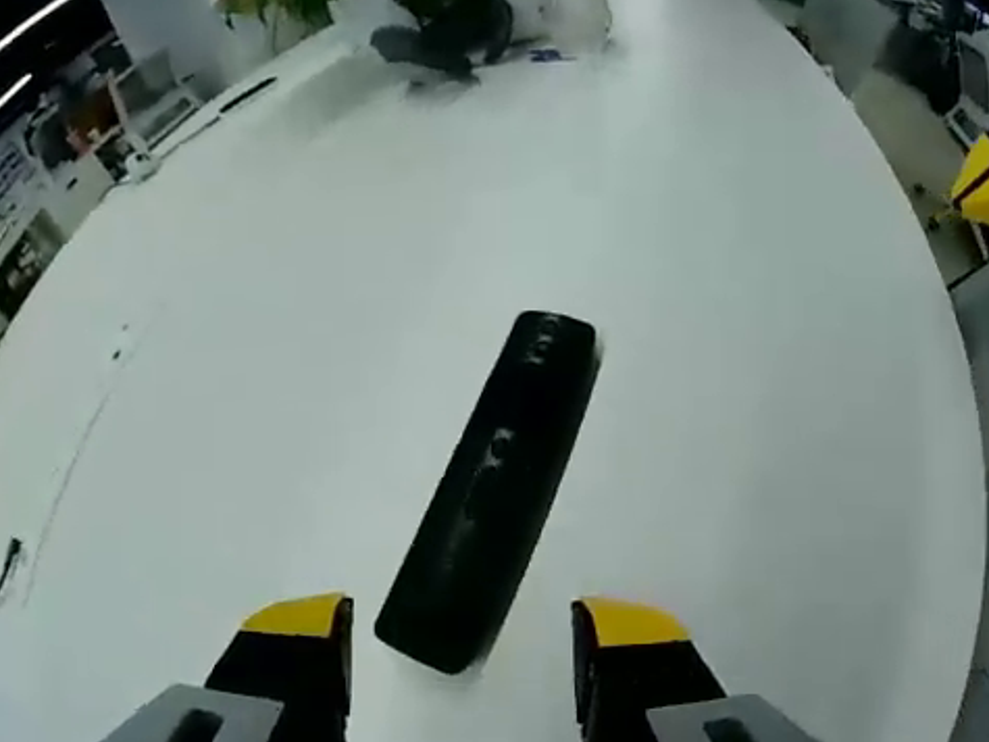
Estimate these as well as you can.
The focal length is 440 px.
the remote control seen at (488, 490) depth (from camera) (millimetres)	161
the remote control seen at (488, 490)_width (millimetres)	44
